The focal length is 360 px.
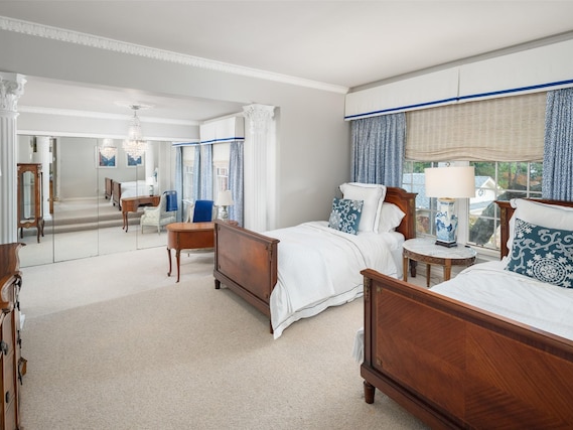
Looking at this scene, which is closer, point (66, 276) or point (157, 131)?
point (66, 276)

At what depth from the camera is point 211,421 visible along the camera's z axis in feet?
6.53

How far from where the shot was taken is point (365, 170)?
4966mm

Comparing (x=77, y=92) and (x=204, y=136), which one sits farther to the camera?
(x=204, y=136)

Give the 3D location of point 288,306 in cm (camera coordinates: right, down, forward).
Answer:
(2, 78, 304)

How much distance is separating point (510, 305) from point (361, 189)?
254cm

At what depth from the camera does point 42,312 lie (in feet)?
11.3

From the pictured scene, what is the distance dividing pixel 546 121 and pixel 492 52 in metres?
0.91

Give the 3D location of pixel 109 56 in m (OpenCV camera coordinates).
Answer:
(-1.70, -1.52, 3.44)

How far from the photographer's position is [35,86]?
176 inches

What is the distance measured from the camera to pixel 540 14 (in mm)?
2778

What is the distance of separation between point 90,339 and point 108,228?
3390 mm

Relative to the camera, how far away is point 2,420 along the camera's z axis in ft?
4.69

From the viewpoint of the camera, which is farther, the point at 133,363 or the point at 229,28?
the point at 229,28

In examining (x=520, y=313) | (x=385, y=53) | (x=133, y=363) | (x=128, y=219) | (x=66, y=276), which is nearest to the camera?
(x=520, y=313)

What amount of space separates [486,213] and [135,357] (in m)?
3.66

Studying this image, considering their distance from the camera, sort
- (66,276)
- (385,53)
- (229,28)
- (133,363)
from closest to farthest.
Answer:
(133,363)
(229,28)
(385,53)
(66,276)

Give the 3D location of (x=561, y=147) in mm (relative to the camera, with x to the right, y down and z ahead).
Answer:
(2389, -587, 3126)

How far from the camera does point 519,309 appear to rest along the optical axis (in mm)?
2006

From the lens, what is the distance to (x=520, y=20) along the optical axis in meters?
2.89

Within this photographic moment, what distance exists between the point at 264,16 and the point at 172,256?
12.7ft

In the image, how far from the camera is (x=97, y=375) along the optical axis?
242 cm

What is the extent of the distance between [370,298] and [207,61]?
10.5ft
